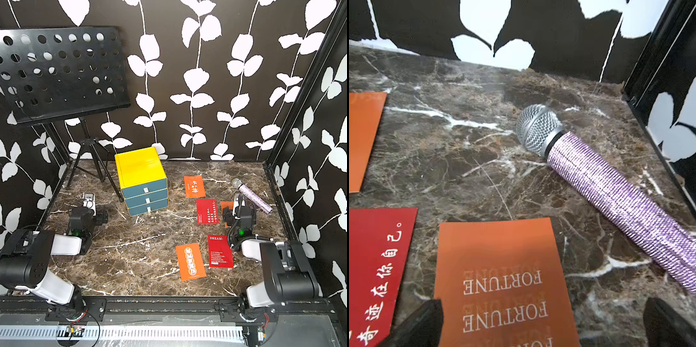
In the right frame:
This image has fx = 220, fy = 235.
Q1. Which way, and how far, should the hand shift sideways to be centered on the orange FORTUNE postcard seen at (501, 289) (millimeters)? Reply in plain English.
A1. Laterally, the orange FORTUNE postcard seen at (501, 289) lies away from the gripper tips by 30 millimeters left.

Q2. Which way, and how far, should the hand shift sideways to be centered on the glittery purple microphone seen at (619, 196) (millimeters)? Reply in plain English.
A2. Laterally, the glittery purple microphone seen at (619, 196) lies away from the gripper tips by 77 millimeters right.

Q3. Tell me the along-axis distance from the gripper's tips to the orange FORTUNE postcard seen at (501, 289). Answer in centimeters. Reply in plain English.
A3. The forward distance from the fingertips along the approach axis to the orange FORTUNE postcard seen at (501, 289) is 5.5 centimeters.

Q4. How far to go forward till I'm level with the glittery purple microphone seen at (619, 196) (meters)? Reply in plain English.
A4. In the gripper's forward direction, the gap from the tips to the glittery purple microphone seen at (619, 196) measures 0.124 meters.

